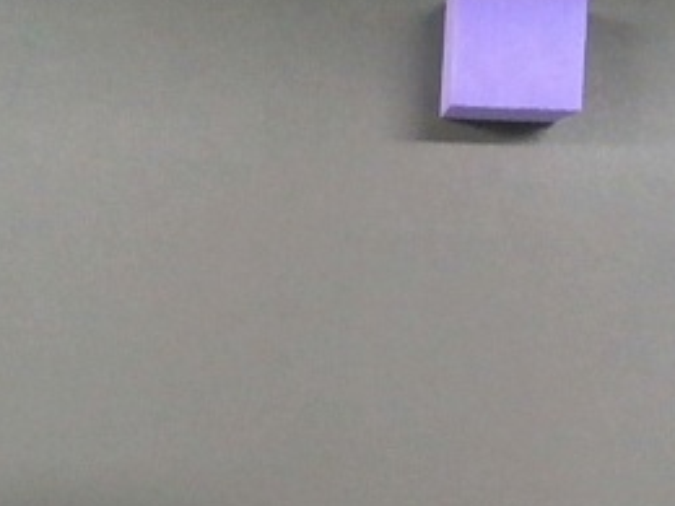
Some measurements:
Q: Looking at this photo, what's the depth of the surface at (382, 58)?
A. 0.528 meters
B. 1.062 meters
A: A. 0.528 meters
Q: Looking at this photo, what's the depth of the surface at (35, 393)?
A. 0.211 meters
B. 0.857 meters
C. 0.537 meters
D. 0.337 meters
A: C. 0.537 meters
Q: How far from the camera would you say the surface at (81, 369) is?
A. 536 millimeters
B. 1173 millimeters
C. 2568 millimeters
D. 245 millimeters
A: A. 536 millimeters
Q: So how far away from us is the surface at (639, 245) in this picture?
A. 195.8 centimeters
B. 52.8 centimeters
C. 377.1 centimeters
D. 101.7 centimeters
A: B. 52.8 centimeters
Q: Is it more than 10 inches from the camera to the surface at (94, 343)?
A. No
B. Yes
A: B. Yes
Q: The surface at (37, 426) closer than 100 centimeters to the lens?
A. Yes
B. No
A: A. Yes
